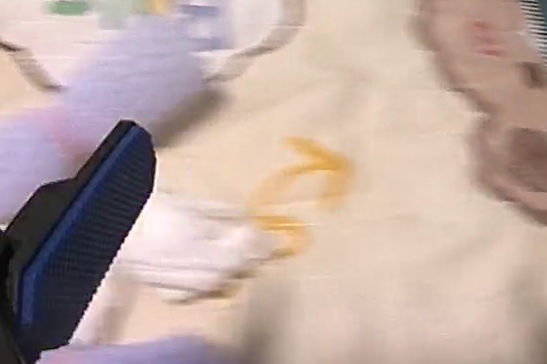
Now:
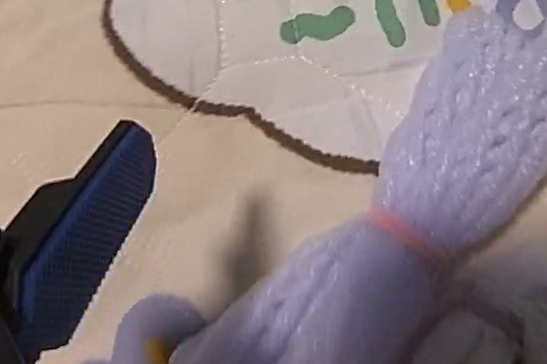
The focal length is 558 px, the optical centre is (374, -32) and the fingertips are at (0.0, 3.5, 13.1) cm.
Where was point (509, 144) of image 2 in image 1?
[127, 90]
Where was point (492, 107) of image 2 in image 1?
[121, 71]
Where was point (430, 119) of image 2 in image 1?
[93, 71]
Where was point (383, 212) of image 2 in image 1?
[44, 109]
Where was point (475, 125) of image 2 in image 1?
[113, 74]
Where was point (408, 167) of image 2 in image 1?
[68, 88]
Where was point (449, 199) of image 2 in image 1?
[80, 113]
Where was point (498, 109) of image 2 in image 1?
[123, 73]
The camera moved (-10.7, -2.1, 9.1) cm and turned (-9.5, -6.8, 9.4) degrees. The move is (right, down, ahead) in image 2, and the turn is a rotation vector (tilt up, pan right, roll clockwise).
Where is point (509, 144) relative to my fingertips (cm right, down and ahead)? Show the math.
Same point in image 1: (127, 90)
Lens distortion: too large to triangulate
Estimated depth ≈ 14.5 cm
Right of the camera ≈ 3.7 cm
Down from the camera ≈ 4.9 cm
Offset = (right, down, depth) − fingertips = (3.7, 4.9, 14.5) − (0.0, 3.5, 13.1) = (3.7, 1.4, 1.4) cm
Would the fingertips close on that exact spot? maybe
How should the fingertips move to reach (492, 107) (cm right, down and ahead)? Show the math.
Same point in image 1: (121, 71)
Lens distortion: too large to triangulate
Estimated depth ≈ 15.3 cm
Right of the camera ≈ 3.4 cm
Down from the camera ≈ 4.0 cm
Offset = (right, down, depth) − fingertips = (3.4, 4.0, 15.3) − (0.0, 3.5, 13.1) = (3.4, 0.5, 2.2) cm
Would the fingertips close on that exact spot? no
